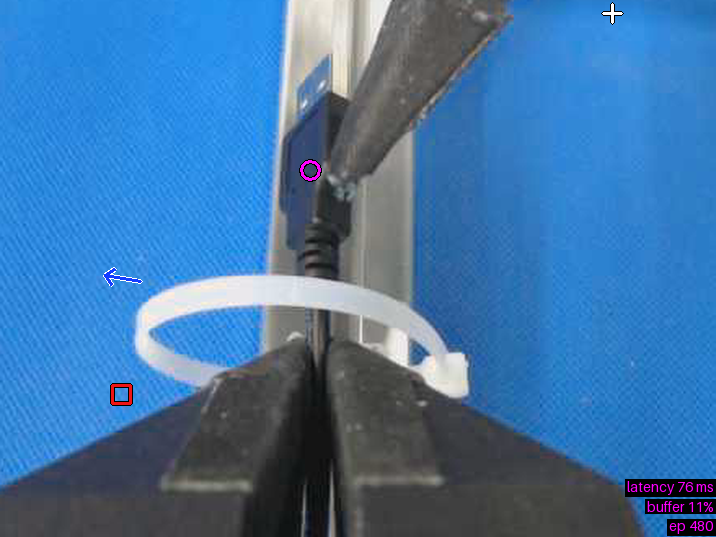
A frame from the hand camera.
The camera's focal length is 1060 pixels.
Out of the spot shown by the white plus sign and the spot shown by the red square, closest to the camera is the spot shown by the red square.
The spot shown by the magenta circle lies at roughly 15.5cm from the camera.
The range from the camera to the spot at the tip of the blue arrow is 24.0cm.
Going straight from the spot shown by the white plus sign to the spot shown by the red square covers 16.6cm.
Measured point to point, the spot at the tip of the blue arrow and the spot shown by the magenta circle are 10.0cm apart.
